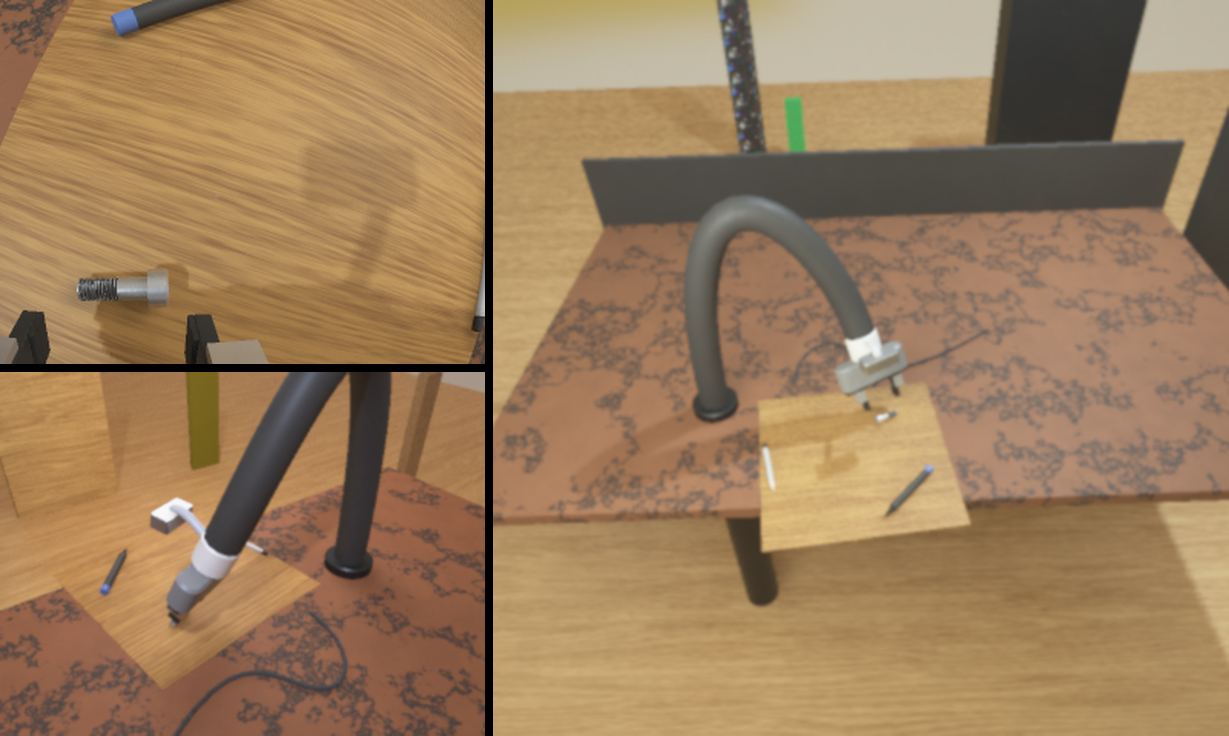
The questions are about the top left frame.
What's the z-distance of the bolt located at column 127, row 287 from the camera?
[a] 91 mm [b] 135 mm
b

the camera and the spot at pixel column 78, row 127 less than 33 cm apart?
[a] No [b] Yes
b

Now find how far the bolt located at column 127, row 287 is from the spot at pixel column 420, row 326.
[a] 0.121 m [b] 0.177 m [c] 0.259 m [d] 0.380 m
b

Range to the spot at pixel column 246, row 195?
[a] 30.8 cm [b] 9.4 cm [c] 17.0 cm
c

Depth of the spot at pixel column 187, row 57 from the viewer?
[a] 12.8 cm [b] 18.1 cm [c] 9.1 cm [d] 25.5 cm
b

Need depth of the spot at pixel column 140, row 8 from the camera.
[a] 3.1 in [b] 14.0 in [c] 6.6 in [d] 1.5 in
c

